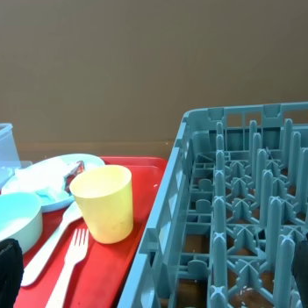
longest dimension the cup at (103, 203)
No need to be exact. Spell it out. ten centimetres
Can I get the width of the cup at (103, 203)? No need to be exact. Spell it out. six centimetres
Please tell me the depth of the cup at (103, 203) as seen from the camera. No need to be exact. Spell it out. thirty-three centimetres
